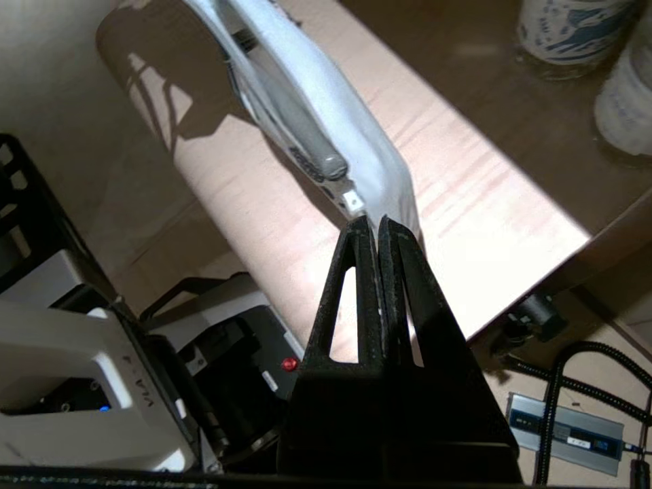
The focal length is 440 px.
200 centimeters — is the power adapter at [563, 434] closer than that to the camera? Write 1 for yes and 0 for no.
1
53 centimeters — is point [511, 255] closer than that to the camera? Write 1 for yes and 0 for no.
1
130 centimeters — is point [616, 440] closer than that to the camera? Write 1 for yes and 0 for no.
1
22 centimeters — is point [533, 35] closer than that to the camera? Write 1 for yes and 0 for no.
0
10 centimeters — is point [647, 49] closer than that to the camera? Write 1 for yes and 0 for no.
0
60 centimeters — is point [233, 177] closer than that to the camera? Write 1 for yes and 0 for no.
1
